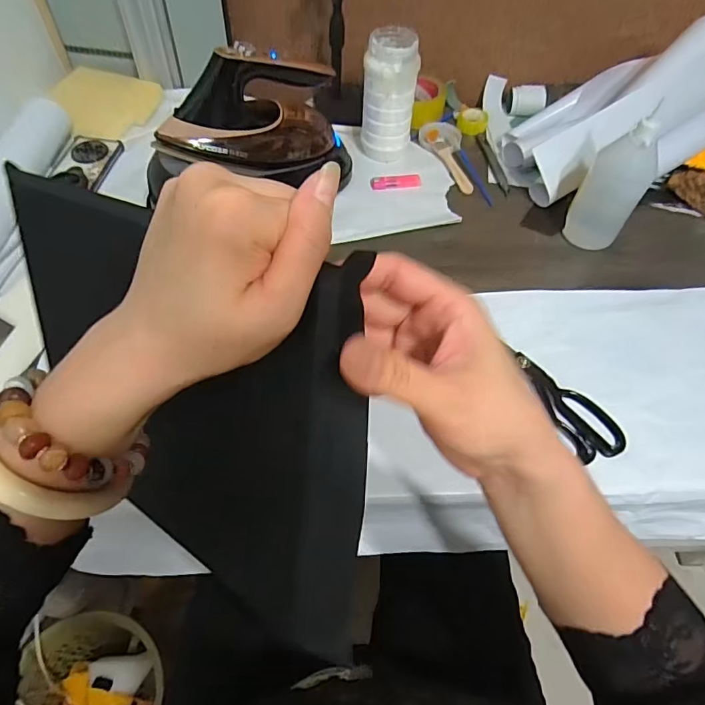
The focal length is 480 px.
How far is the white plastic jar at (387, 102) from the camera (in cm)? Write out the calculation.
Opposite edges: (393, 25), (387, 162)
Physical size ≈ 20.8 cm
Size in pixels = √((393 - 387)² + (162 - 25)²) = 137 px
Distance from the camera = focal length · physical size / size in pixels = 480 · 20.8 / 137 = 72.9 cm
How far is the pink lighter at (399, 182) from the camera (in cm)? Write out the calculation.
Opposite edges: (370, 184), (421, 180)
Physical size ≈ 8.0 cm
Size in pixels = √((421 - 370)² + (184 - 180)²) = 51 px
Distance from the camera = focal length · physical size / size in pixels = 480 · 8.0 / 51 = 75.3 cm
